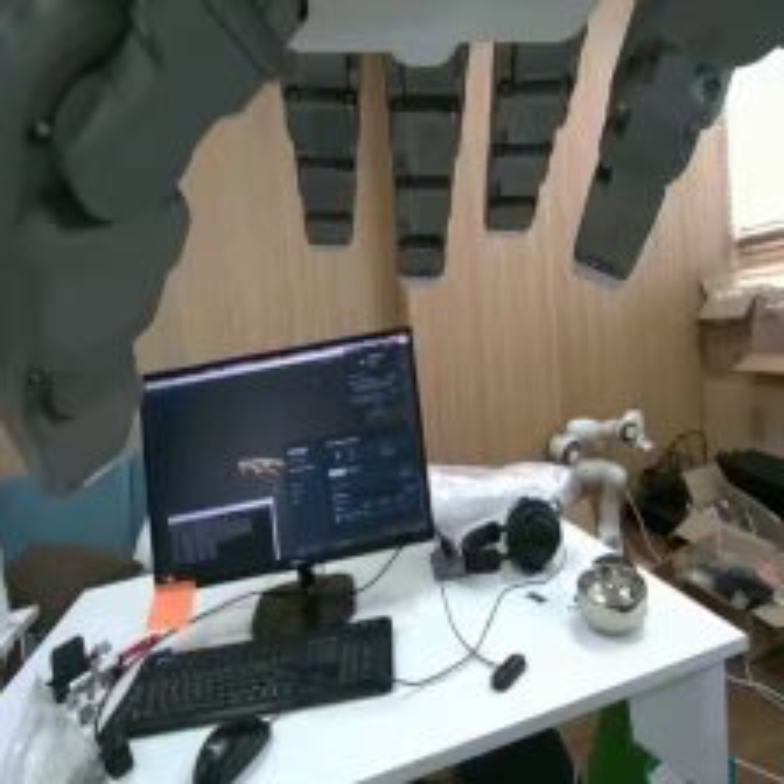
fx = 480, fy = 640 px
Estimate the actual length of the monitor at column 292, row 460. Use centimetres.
~52.6cm
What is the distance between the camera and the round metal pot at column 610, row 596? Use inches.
~30.4in
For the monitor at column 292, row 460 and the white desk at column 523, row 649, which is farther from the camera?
the monitor
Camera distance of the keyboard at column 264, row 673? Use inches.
~30.4in
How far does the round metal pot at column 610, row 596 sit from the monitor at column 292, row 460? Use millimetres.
~592mm
